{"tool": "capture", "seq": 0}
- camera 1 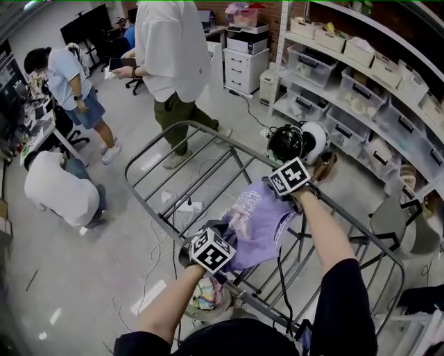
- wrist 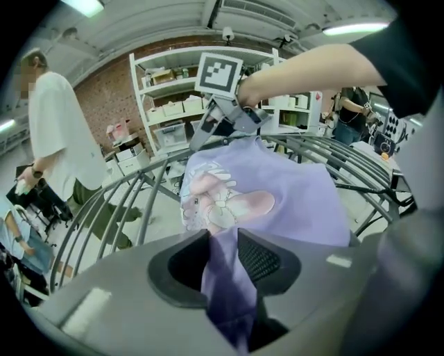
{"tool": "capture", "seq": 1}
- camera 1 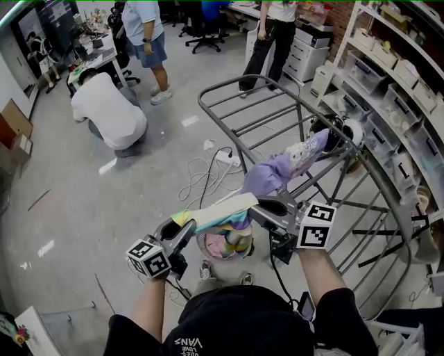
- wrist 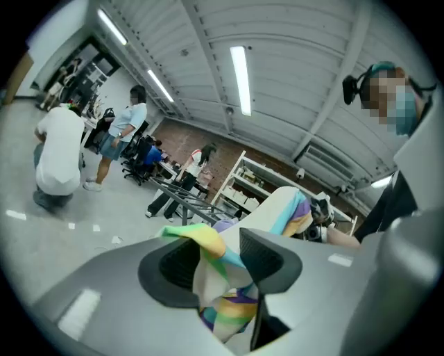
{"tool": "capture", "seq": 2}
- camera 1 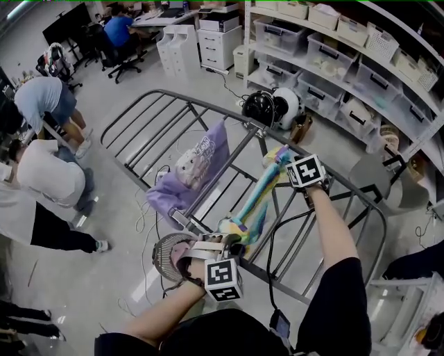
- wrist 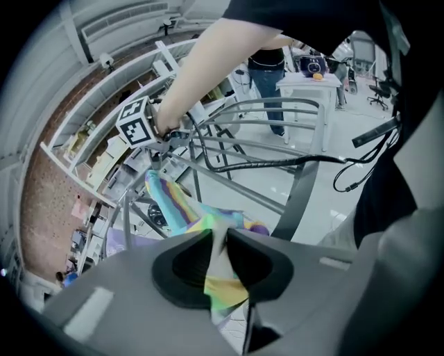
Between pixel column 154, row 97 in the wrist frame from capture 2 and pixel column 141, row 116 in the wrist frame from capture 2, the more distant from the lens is pixel column 154, row 97 in the wrist frame from capture 2.
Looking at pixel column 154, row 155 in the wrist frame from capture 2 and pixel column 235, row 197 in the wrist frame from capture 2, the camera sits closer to pixel column 154, row 155 in the wrist frame from capture 2.
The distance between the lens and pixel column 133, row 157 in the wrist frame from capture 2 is 108 centimetres.
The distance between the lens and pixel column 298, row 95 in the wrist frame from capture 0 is 143 centimetres.
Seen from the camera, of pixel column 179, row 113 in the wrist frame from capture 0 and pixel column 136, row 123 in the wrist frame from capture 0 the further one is pixel column 136, row 123 in the wrist frame from capture 0.
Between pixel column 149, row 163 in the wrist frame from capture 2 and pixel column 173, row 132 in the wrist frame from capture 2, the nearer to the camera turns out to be pixel column 173, row 132 in the wrist frame from capture 2.
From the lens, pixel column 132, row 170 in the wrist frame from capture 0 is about 144 centimetres away.
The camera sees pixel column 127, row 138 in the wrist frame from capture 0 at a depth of 124 centimetres.
